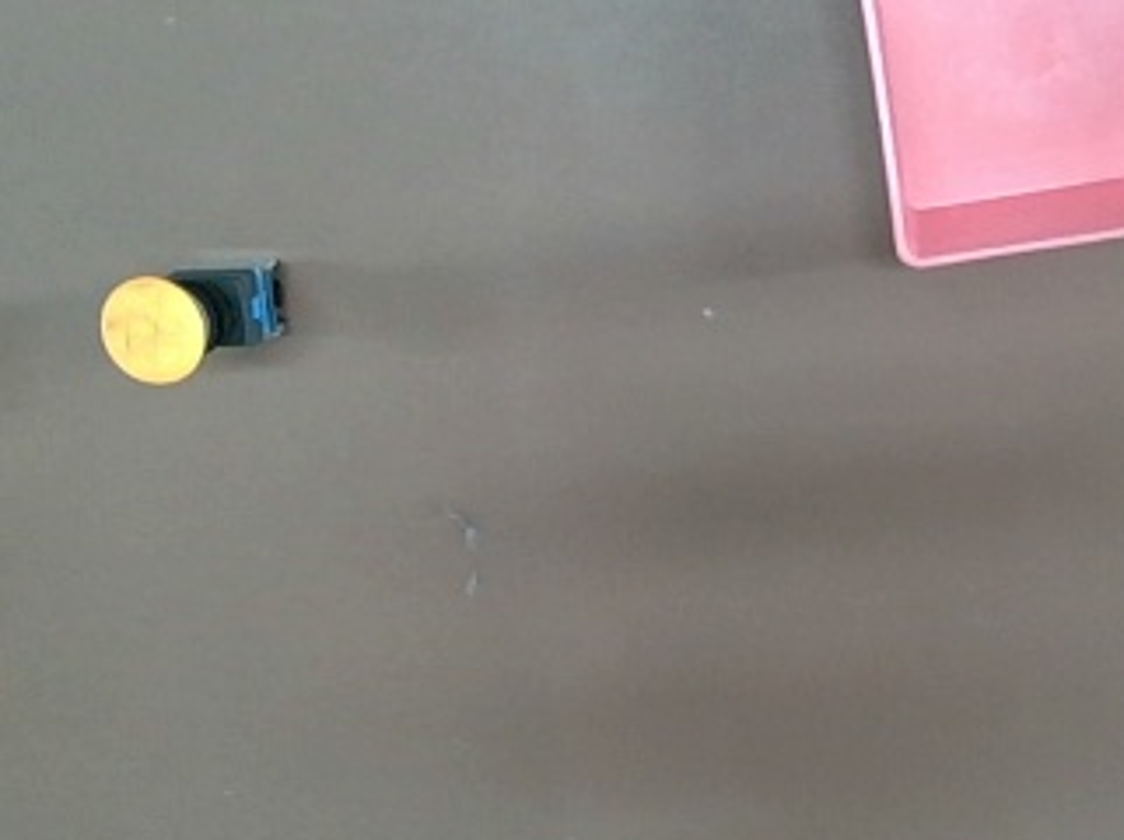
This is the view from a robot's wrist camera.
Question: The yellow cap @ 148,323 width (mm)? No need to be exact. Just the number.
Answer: 39

